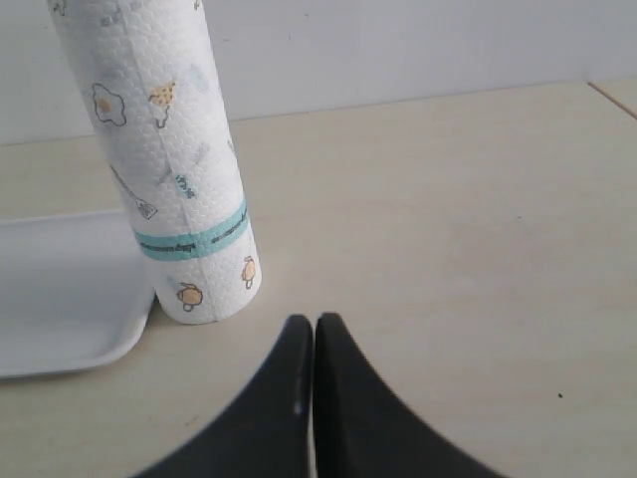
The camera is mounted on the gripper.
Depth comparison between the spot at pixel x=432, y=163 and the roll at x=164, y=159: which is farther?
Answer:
the spot at pixel x=432, y=163
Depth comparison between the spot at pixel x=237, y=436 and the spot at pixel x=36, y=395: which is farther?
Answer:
the spot at pixel x=36, y=395
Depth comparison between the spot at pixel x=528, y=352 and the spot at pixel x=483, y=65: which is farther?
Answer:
the spot at pixel x=483, y=65
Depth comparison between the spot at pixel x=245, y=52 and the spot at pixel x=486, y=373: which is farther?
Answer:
the spot at pixel x=245, y=52
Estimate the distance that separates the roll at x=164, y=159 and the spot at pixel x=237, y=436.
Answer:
9.9 inches
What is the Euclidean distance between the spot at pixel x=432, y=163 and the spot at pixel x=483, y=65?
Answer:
8.5 inches
